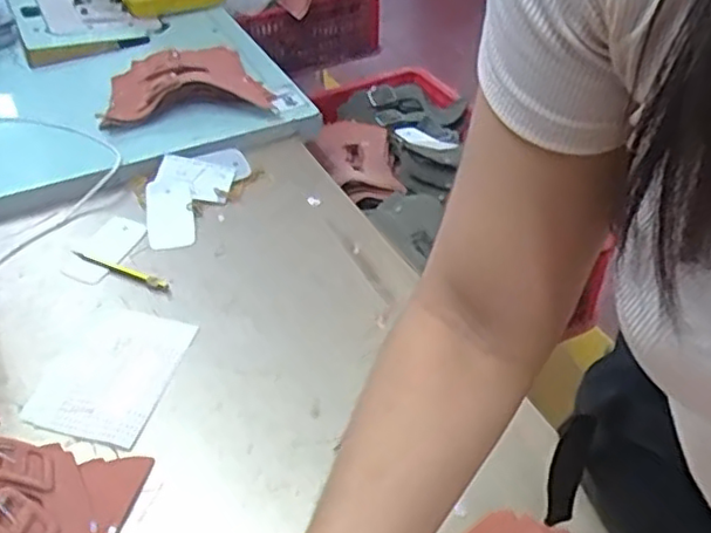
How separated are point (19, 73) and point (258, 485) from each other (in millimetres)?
758

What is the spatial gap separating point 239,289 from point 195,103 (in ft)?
1.08

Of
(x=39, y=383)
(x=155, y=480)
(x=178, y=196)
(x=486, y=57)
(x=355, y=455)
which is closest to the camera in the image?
(x=486, y=57)

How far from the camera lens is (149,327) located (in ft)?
2.40

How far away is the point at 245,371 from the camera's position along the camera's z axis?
67.1 cm

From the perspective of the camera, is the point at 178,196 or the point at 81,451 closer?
the point at 81,451

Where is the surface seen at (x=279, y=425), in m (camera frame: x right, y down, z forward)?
(-0.066, 0.137, 0.640)

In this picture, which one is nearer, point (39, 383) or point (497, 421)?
point (497, 421)

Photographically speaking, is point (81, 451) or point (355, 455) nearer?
point (355, 455)

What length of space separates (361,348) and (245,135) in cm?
36.8

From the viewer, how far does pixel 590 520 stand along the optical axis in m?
0.58

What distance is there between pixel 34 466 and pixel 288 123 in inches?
22.09

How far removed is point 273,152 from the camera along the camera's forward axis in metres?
0.94

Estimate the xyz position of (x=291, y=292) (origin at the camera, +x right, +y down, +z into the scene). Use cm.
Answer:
(-6.6, 2.6, 75.0)

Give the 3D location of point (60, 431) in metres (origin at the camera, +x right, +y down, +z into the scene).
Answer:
(-0.258, 0.145, 0.634)

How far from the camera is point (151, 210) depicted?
84.9 cm

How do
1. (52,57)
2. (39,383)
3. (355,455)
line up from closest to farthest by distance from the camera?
(355,455), (39,383), (52,57)

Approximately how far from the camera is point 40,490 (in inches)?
21.51

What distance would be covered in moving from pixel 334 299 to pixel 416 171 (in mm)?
447

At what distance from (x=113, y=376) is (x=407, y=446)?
405mm

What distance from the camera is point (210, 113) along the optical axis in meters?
0.95

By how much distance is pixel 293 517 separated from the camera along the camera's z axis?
23.50 inches

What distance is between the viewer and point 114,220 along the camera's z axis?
2.764ft
